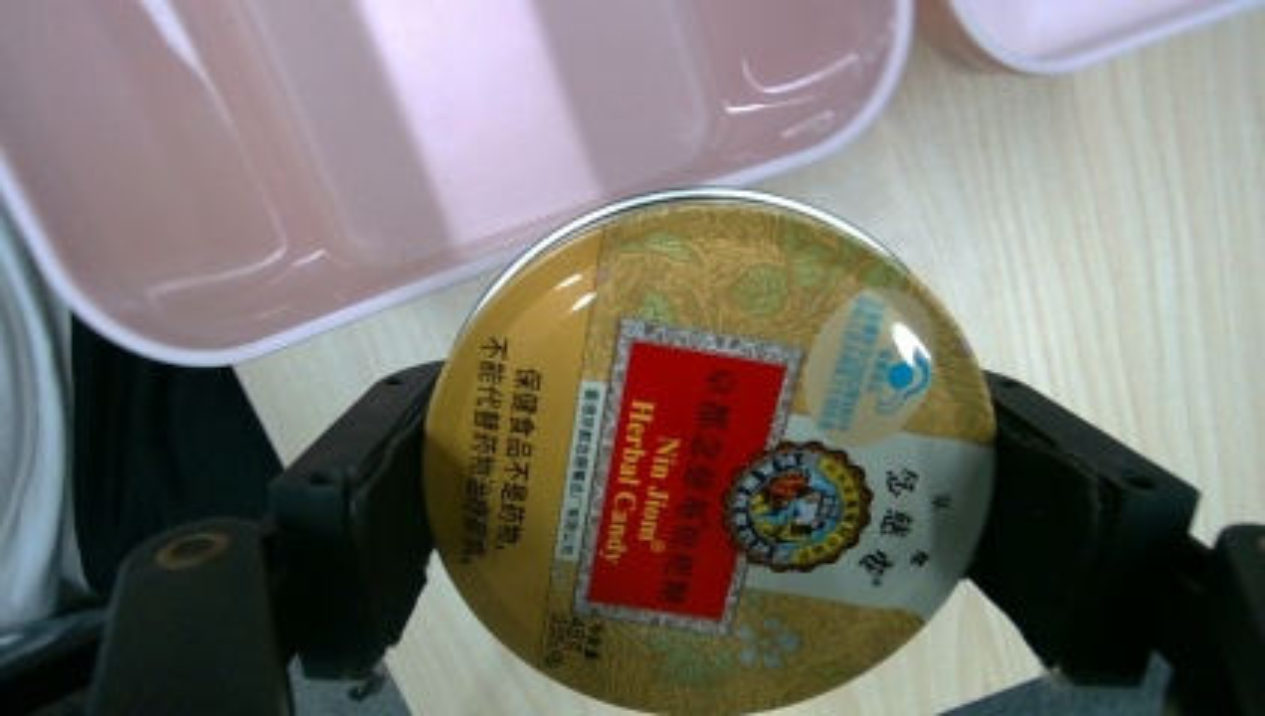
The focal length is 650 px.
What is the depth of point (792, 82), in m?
0.238
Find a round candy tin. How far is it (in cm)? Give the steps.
Pixel: (708, 428)
Edge pixels: (425, 451), (992, 451)
Span in pixels = 992 - 425 = 567 px
Actual span ~ 6.1 cm
Depth = focal length * actual span / span in pixels = 650 * 6.1 / 567 = 7.0 cm
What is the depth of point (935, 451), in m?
0.068
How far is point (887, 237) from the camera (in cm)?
25.4
